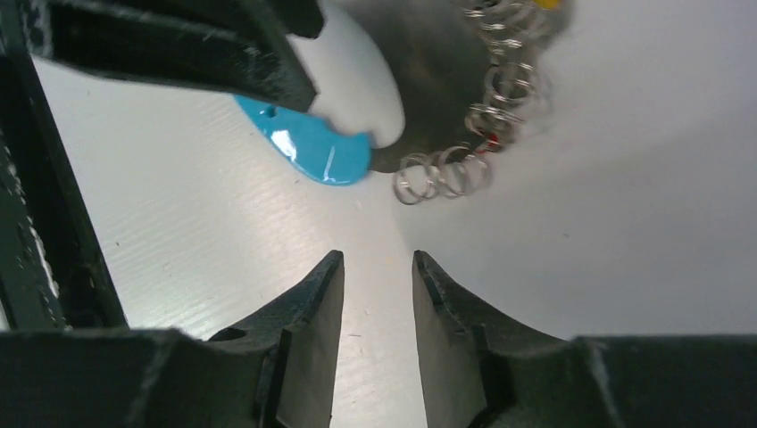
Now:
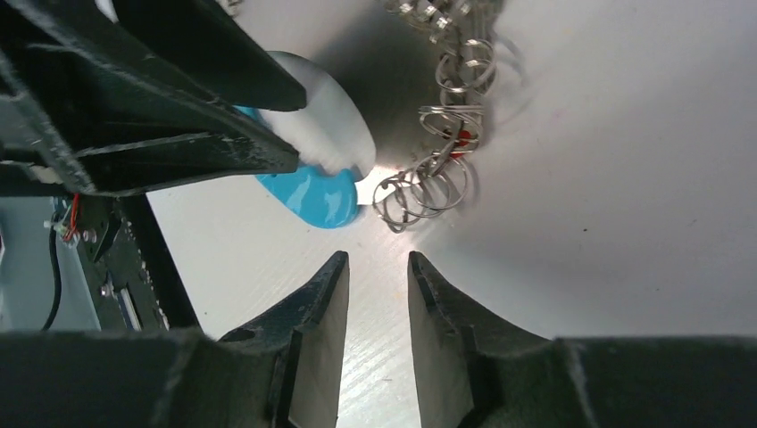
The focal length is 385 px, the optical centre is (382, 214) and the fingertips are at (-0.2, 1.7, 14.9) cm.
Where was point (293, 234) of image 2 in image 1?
[278, 179]
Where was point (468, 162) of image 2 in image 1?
[486, 161]
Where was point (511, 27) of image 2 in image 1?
[551, 65]
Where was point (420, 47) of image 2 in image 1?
[471, 50]
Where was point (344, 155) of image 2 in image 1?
[362, 118]
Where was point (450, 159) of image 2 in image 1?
[471, 154]
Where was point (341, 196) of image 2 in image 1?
[349, 157]
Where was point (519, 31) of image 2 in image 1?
[555, 70]
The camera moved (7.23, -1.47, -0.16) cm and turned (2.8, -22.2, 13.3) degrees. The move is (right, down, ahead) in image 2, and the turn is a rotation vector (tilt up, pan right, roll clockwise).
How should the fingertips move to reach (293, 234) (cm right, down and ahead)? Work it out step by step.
Same point in image 1: (278, 179)
Lens distortion: small
Corrected for the turn = (278, 179) rotated by (-2.8, 22.2, -13.3) degrees = (426, 206)
Shift in x = 426 - 293 = 133 px
Pixels from centre = 426 - 382 = 44 px
Depth = (focal length * move right - pixels from centre * move ahead) / shift = (385 * 7.23 - 44 * (-0.16)) / 133 = (2783.55 - (-7.04)) / 133 = 2790.59 / 133 = 21.0 cm
Right of the camera = (x - centre x) * depth / focal length = (293 - 382) * 21.0 / 385 = -4.9 cm
Down from the camera = (y - centre y) * depth / focal length = (234 - 214) * 21.0 / 385 = 1.1 cm
Offset = (right, down, depth) - fingertips = (-4.9, 1.1, 21.0) - (-0.2, 1.7, 14.9) = (-4.7, -0.6, 6.1) cm
Between the fingers? no
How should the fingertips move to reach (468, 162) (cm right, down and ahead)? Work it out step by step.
Same point in image 1: (486, 161)
Lens distortion: small
Corrected for the turn = (486, 161) rotated by (-2.8, 22.2, -13.3) degrees = (655, 125)
Shift in x = 655 - 468 = 187 px
Pixels from centre = 655 - 382 = 273 px
Depth = (focal length * move right - pixels from centre * move ahead) / shift = (385 * 7.23 - 273 * (-0.16)) / 187 = (2783.55 - (-43.68)) / 187 = 2827.23 / 187 = 15.1 cm
Right of the camera = (x - centre x) * depth / focal length = (468 - 382) * 15.1 / 385 = 3.4 cm
Down from the camera = (y - centre y) * depth / focal length = (162 - 214) * 15.1 / 385 = -2.0 cm
Offset = (right, down, depth) - fingertips = (3.4, -2.0, 15.1) - (-0.2, 1.7, 14.9) = (3.6, -3.7, 0.2) cm
Between the fingers? no
